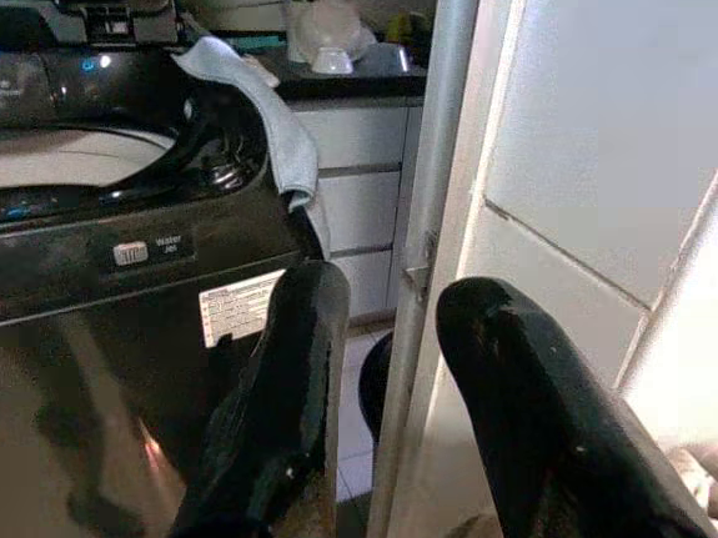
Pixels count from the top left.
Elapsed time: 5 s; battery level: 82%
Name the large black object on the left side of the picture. It is a washing machine with a glossy black body.
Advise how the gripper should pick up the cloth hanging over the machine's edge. Pinch a fold and lift gently.
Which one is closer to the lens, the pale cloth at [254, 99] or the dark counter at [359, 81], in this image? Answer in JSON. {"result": "pale cloth"}
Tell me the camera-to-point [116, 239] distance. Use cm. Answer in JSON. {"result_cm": 31.2}
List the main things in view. In view are a black washing machine, a pale cloth, white drawers under a dark counter, a metal door frame, a tiled wall and two black gripper fingers.
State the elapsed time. The elapsed time is 5 s.
